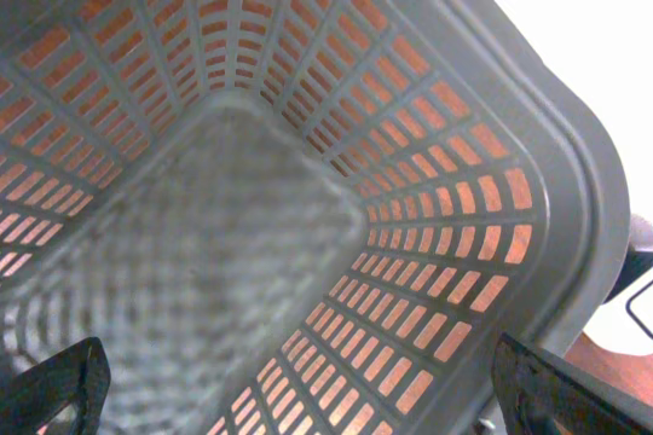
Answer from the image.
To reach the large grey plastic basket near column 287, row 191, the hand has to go left.
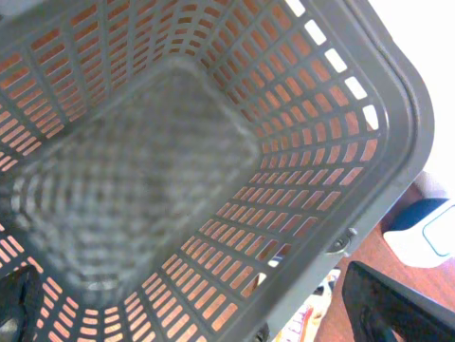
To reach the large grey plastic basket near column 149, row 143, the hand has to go left.
